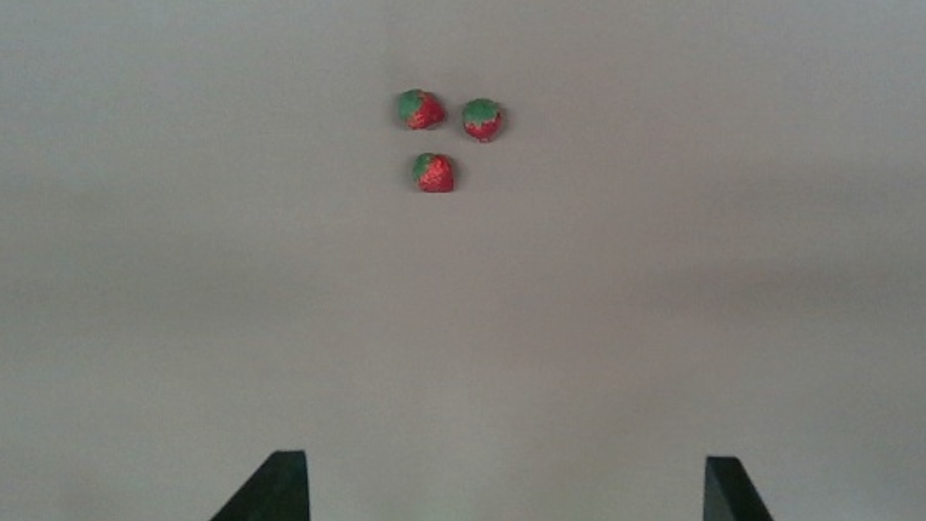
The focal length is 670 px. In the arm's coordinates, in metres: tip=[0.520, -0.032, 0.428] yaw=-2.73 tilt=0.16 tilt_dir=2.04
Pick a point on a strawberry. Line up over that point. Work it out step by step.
Strawberry: pixel (419, 108)
Spot straight below the gripper: (533, 155)
Offset right in the image ~ -0.091 m
Offset up in the image ~ 0.044 m
Image right, in the arm's axes = (cos(yaw), sin(yaw)) = (cos(-2.73), sin(-2.73)) = (-0.916, -0.400)
Image up, in the arm's axes = (-sin(yaw), cos(yaw)) = (0.400, -0.916)
Move = offset right * image right + offset up * image up = -0.091 * (-0.916, -0.400) + 0.044 * (0.400, -0.916) = (0.101, -0.004) m
New position = tip + move = (0.520, -0.032) + (0.101, -0.004) = (0.621, -0.036) m
Distance to move = sqrt(0.101**2 + (-0.004)**2) = 0.101 m
Lined up already (within 0.02 m)? 0.101 >= 0.02, so no
